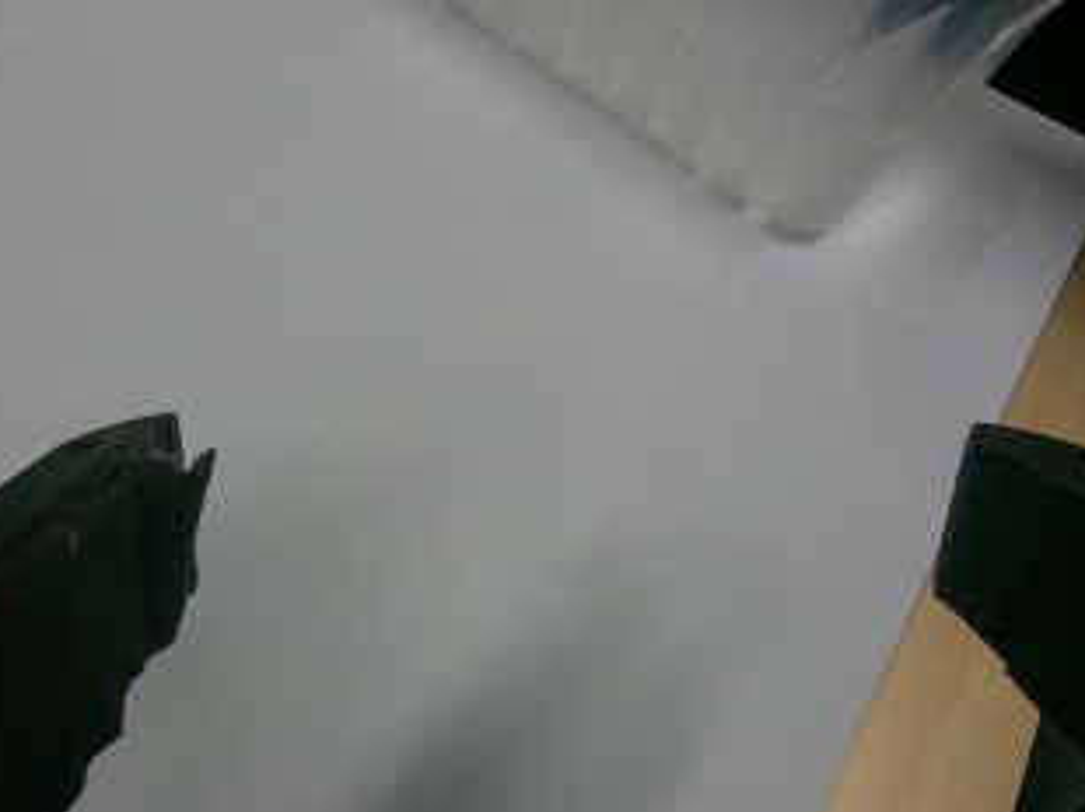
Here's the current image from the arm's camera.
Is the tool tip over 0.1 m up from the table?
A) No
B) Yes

A)

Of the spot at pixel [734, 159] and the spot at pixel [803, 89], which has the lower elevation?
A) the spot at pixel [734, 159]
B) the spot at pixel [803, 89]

A)

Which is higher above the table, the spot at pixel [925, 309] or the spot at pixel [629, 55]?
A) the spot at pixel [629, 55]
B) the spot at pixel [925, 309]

A)

